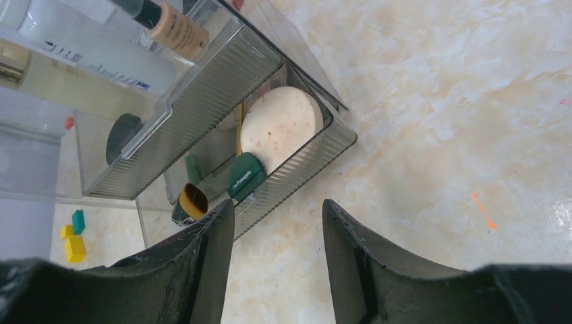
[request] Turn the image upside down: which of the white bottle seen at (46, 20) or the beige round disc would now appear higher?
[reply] the beige round disc
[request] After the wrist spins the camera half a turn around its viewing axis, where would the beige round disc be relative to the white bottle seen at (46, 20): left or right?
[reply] left
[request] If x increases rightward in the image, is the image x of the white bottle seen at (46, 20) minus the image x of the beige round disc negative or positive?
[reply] negative
